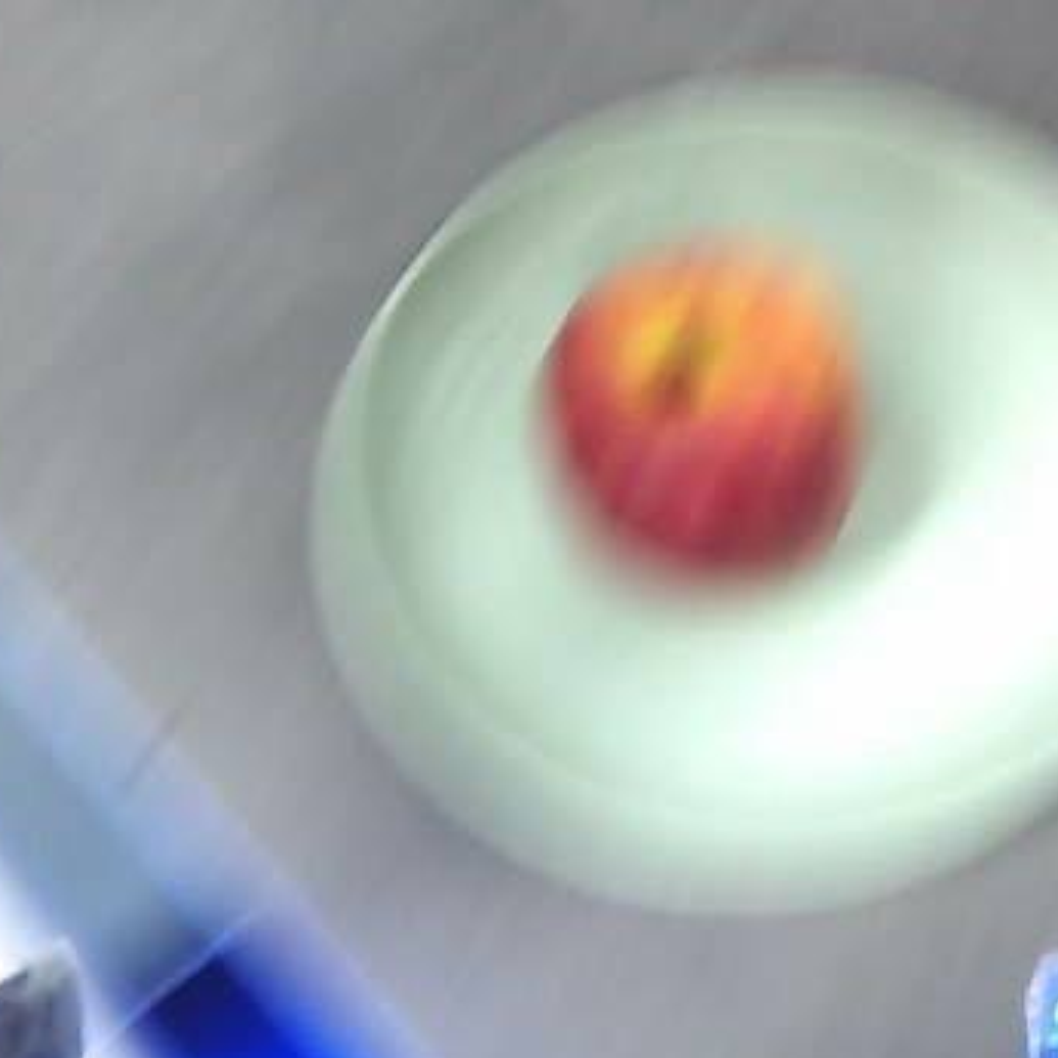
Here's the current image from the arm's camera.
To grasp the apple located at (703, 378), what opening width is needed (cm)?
6.5
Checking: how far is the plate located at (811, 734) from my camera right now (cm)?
32.1
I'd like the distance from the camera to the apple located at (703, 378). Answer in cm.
29.1
